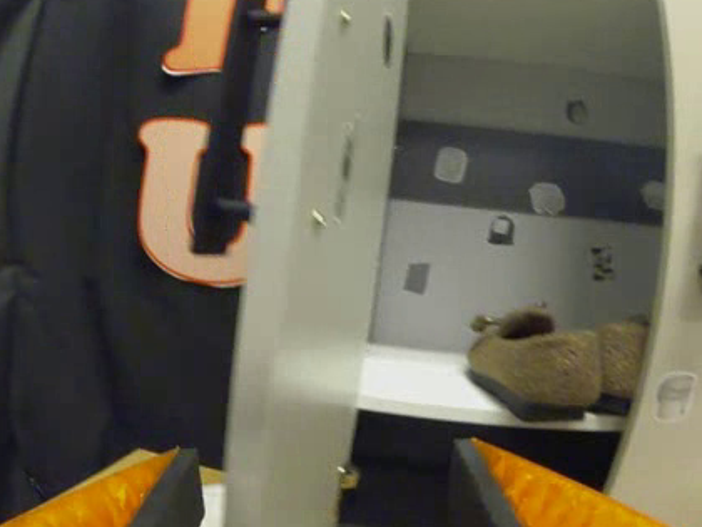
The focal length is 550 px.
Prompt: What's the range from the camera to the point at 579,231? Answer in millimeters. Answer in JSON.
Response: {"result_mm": 679}

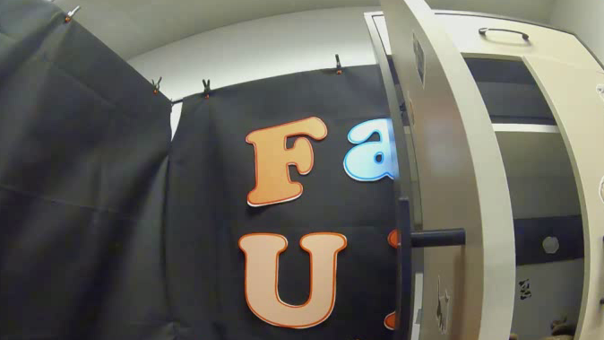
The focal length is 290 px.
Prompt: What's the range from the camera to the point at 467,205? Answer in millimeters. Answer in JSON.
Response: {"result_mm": 136}

